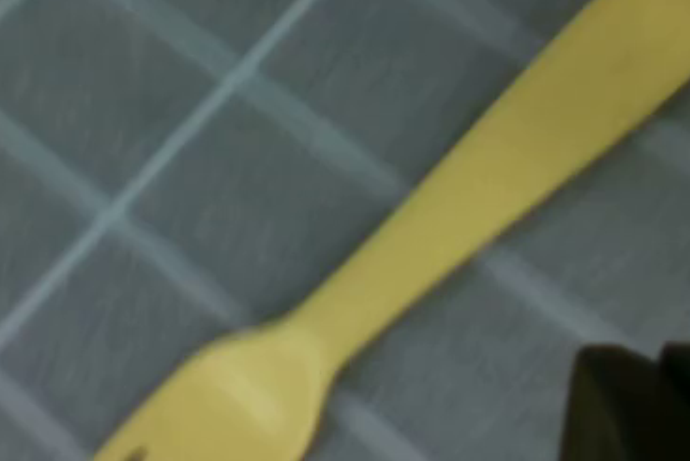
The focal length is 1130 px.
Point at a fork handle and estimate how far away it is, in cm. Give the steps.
Position in the image: (647, 32)
Edges: (476, 124), (543, 198)
Span in the image = sqrt((543 - 476)^2 + (198 - 124)^2) = 100 px
Physical span ≈ 1.7 cm
Depth = focal length * physical span / span in the image = 1130 * 1.7 / 100 = 19.2 cm
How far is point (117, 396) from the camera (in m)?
0.201
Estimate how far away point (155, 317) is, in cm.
20.4
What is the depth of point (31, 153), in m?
0.217
